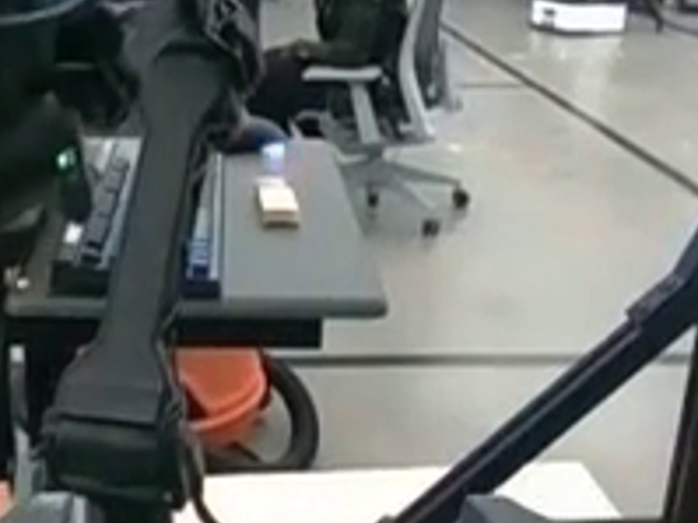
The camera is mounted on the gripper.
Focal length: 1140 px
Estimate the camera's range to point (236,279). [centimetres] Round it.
110

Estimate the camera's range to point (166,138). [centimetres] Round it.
70

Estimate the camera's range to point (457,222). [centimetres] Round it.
400

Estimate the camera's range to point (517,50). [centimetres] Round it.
580

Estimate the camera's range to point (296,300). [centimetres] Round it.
106

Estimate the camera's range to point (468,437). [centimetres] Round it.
262

